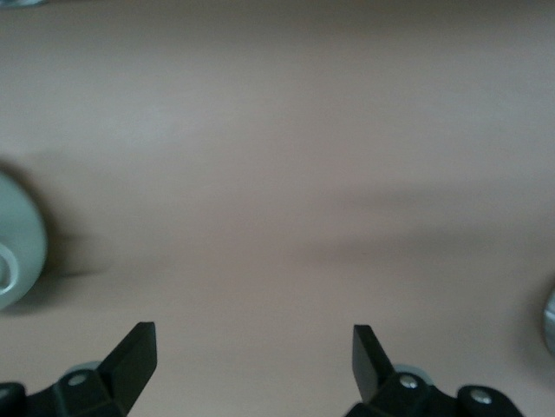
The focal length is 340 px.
how far between the spot at pixel (481, 102) and the spot at pixel (89, 356)
Give it in cm. Just the number. Answer: 78.0
Taking 100 cm as the threshold, is the spot at pixel (89, 356) beyond it from the camera? Answer: no
Along the viewing direction, how far away is the spot at pixel (483, 38)? Give it in cm. Just the number. Answer: 48.5
Let me know the depth of the spot at pixel (316, 197). Give it in cm. Just the number. Answer: 53.4
Does the spot at pixel (486, 166) sit beyond the 37 cm mark from the camera? Answer: yes
